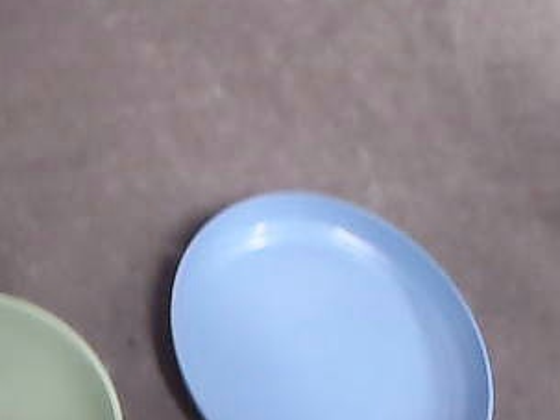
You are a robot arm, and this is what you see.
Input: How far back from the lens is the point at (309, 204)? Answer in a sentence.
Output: It's roughly 538 mm from the lens.
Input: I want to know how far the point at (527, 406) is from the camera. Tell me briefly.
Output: About 542 mm from the camera.
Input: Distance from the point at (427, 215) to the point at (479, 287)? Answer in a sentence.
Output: It comes to 64 mm.
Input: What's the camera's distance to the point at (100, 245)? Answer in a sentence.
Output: That's 486 mm.
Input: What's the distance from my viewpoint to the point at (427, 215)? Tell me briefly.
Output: Close to 614 mm.
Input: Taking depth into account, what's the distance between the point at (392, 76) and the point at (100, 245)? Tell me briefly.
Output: Best guess: 321 mm.
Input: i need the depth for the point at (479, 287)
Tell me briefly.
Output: Around 589 mm.
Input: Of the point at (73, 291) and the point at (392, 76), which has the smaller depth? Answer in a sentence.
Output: That's the point at (73, 291).
